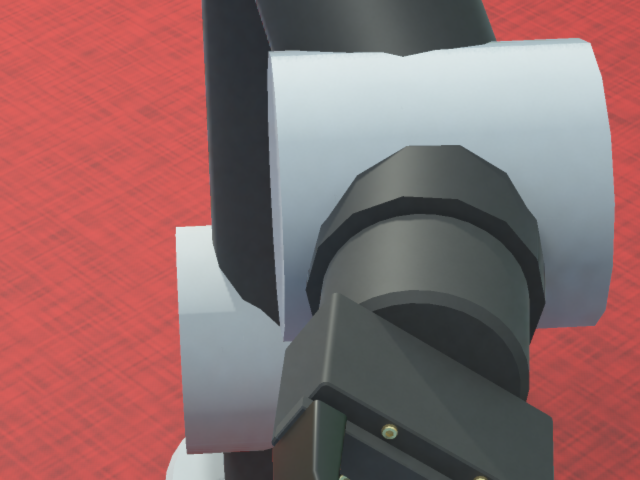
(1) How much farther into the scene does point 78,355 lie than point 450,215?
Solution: That's about 0.493 m.
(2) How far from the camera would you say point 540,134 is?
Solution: Looks like 0.768 m.
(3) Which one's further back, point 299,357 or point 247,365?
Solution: Point 247,365, I'd say.
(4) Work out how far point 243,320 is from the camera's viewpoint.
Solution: Roughly 0.993 m.
